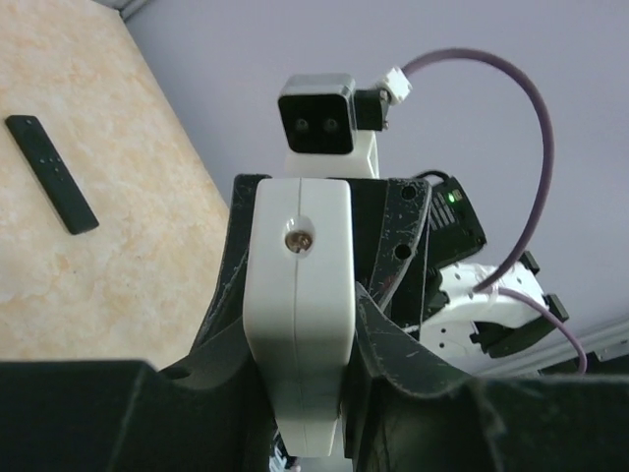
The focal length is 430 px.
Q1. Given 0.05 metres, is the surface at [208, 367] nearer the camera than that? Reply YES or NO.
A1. NO

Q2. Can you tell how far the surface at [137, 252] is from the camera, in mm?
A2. roughly 574 millimetres

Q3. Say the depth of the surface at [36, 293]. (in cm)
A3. roughly 41.9 centimetres

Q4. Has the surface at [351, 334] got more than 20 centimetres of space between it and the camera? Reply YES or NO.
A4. NO

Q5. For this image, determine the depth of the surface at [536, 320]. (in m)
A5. roughly 0.490 metres

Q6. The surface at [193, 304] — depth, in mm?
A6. roughly 631 millimetres

